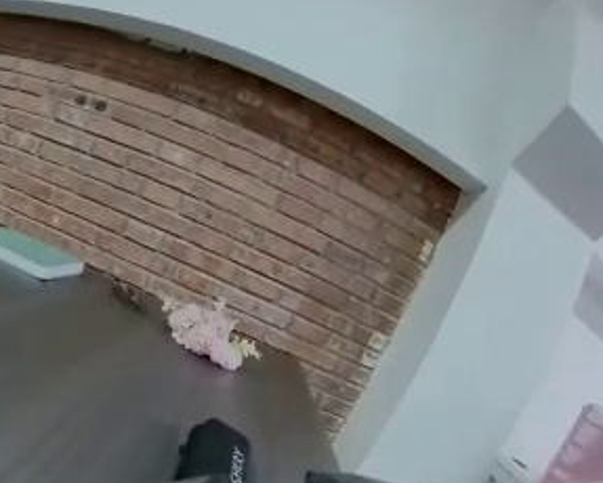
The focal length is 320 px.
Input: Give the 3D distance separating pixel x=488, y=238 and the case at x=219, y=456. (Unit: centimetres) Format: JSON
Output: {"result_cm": 79.9}
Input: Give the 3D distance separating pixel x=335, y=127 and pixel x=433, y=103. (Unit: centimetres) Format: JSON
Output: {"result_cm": 27.4}
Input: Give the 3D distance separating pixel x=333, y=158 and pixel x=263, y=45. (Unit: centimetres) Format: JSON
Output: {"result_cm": 34.7}
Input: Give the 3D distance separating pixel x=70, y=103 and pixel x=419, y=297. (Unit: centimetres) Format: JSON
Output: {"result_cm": 118.7}
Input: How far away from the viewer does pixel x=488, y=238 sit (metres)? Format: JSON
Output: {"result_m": 0.770}
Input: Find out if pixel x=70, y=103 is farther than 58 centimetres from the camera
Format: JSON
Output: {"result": true}
